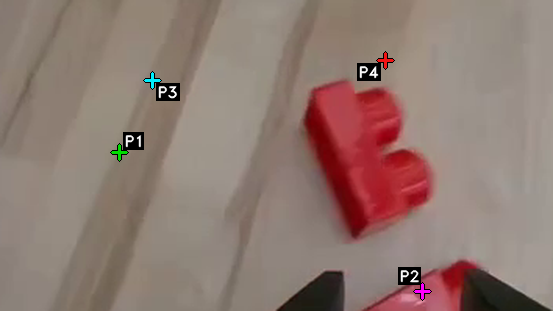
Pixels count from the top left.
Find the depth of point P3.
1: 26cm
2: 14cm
1
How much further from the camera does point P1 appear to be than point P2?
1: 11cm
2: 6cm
2
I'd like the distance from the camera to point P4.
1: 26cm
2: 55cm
1
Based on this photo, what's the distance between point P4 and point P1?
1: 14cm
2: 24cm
1
